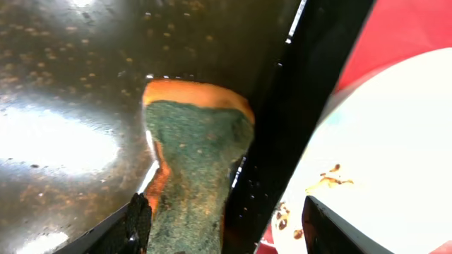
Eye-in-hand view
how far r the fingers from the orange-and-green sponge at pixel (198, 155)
I'd put it at 0.025 meters.
